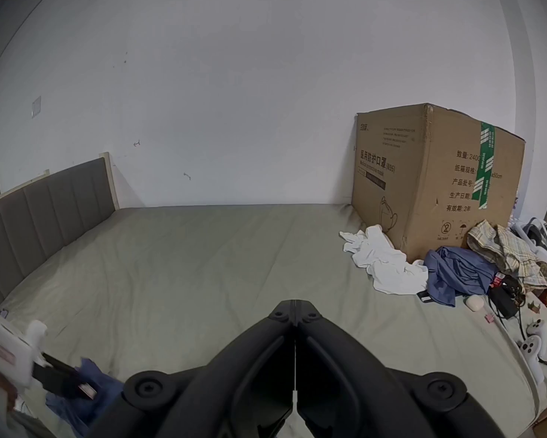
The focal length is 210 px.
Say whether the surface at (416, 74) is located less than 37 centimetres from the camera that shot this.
no

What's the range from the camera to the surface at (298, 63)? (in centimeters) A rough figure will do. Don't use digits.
eighty-six centimetres

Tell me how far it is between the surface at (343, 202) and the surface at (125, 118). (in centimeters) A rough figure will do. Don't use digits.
one hundred forty-two centimetres

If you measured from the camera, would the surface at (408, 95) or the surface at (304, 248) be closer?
the surface at (304, 248)

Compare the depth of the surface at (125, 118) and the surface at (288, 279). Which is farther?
the surface at (125, 118)

